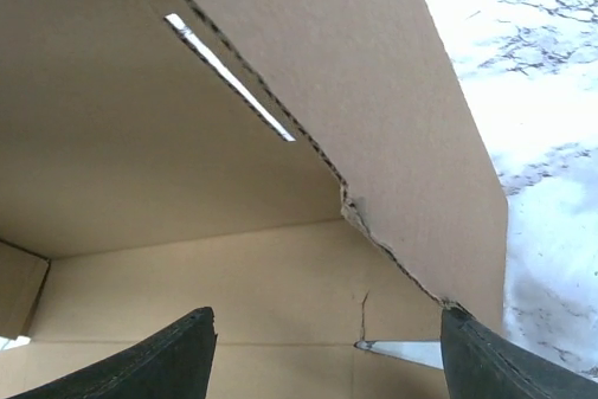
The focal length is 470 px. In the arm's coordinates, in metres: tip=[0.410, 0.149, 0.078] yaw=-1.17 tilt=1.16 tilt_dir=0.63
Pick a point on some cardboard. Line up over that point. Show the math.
Cardboard: pixel (182, 140)
Spot straight below the gripper: (397, 332)
Gap right in the picture ≈ -0.046 m
Gap up in the picture ≈ 0.065 m
Picture right, in the arm's axes = (cos(yaw), sin(yaw)) = (cos(-1.17), sin(-1.17)) = (0.390, -0.921)
Picture up, in the arm's axes = (-sin(yaw), cos(yaw)) = (0.921, 0.390)
Move = gap right × picture right + gap up × picture up = -0.046 × (0.390, -0.921) + 0.065 × (0.921, 0.390) = (0.042, 0.068) m
Target = tip + move = (0.410, 0.149) + (0.042, 0.068) = (0.452, 0.217) m
Distance to move = √(0.042² + 0.068²) = 0.080 m
Lined up before the move (within 0.02 m)? 0.080 ≥ 0.02, so no
